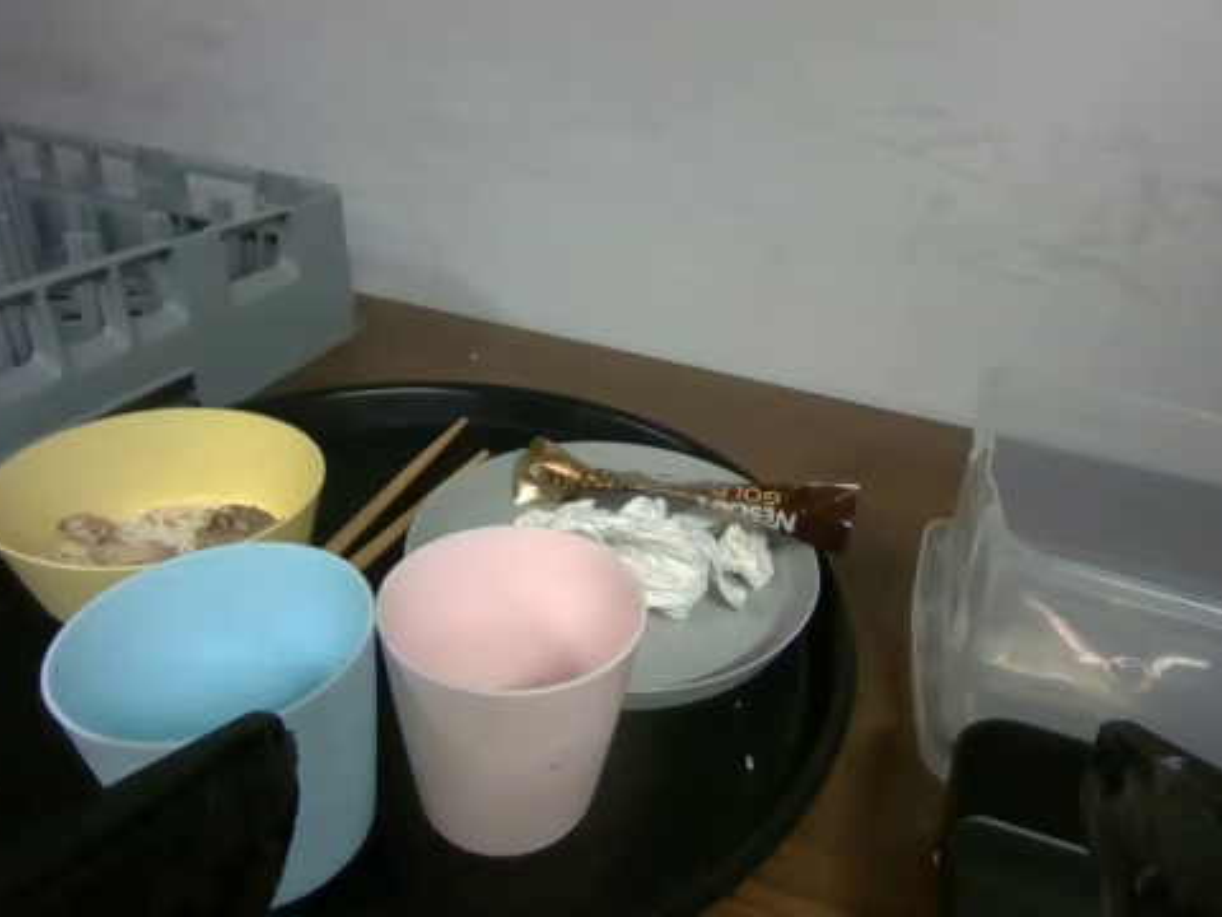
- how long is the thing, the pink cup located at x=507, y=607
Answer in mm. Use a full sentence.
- Tip to tip, the pink cup located at x=507, y=607 measures about 100 mm.
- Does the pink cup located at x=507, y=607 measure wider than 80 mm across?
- no
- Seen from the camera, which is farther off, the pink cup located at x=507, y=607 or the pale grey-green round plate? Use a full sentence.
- Of the two, the pink cup located at x=507, y=607 and the pale grey-green round plate, the farther is the pale grey-green round plate.
